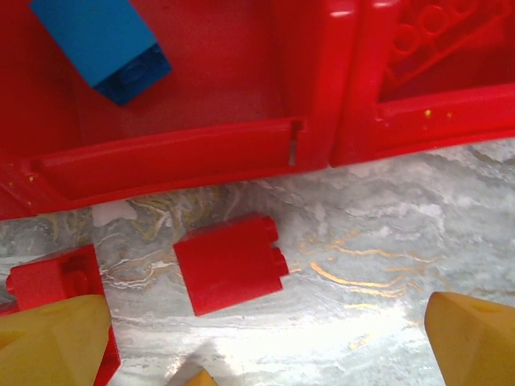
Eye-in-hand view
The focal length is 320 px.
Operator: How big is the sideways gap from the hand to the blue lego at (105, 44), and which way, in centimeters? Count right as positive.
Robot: -6.2
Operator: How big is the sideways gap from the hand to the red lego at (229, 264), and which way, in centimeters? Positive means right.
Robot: -1.5
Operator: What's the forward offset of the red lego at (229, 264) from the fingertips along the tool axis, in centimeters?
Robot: 3.9
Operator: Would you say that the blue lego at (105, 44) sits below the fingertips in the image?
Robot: no
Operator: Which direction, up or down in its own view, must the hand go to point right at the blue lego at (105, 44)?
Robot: up
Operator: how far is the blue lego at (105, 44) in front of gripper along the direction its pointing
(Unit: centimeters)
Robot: 6.3
